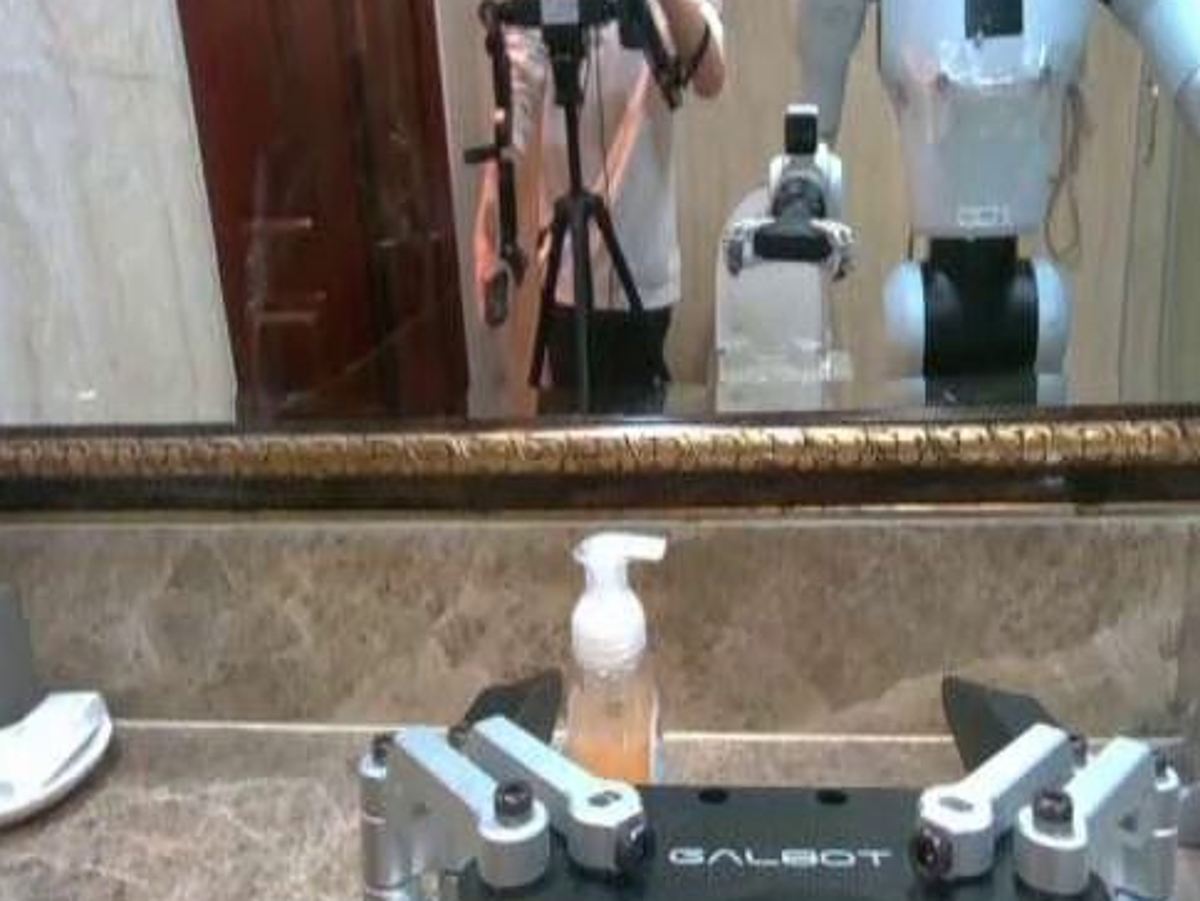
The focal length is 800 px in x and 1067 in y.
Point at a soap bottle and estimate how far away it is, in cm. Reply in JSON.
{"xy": [612, 711], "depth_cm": 44.3}
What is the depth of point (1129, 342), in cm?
233.3
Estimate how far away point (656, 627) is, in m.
0.557
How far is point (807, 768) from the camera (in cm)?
53.7
